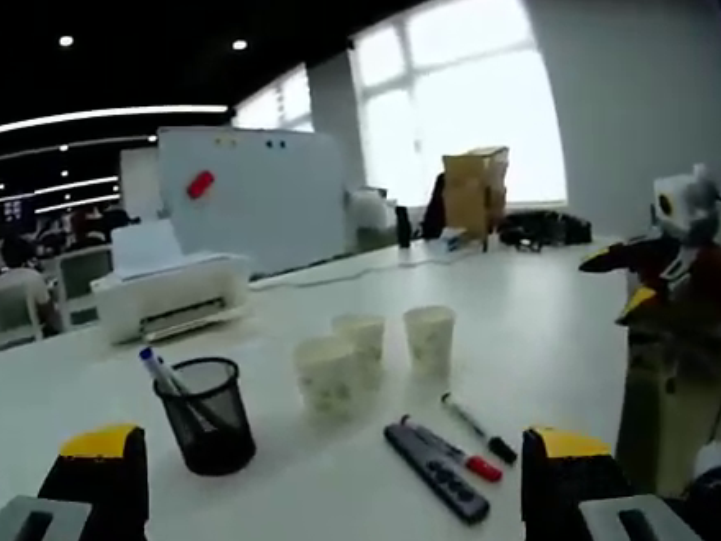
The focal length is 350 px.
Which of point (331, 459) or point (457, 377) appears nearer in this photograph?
point (331, 459)

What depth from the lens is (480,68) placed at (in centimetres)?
216.8

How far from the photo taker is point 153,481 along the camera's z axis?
254 mm

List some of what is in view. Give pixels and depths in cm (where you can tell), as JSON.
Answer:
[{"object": "cardboard box", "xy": [472, 189], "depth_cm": 161.2}, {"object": "whiteboard", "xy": [248, 199], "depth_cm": 128.8}, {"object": "black mesh pen holder", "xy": [207, 417]}, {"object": "blue-capped marker", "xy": [158, 369], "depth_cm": 27.7}, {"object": "dark laser pointer", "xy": [435, 471], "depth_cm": 26.4}, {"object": "black-capped marker", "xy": [477, 427], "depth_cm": 31.5}]

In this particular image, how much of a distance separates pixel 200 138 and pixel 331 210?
713 mm

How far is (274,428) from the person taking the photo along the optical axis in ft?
1.19

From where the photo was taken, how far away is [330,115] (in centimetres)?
331.3

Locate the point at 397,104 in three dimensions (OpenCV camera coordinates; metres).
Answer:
(0.351, -1.460, 2.792)

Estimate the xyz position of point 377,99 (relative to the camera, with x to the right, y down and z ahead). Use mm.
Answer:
(188, -1581, 2926)

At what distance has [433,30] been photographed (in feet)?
7.57

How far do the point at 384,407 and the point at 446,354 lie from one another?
0.12 m

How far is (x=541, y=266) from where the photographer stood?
40.26 inches

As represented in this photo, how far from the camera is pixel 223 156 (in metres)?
1.20

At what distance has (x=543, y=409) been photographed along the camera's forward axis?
13.10 inches

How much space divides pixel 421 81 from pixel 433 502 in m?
2.95

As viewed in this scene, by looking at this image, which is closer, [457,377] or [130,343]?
[457,377]

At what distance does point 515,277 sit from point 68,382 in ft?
3.68

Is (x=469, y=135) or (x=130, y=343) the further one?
(x=469, y=135)
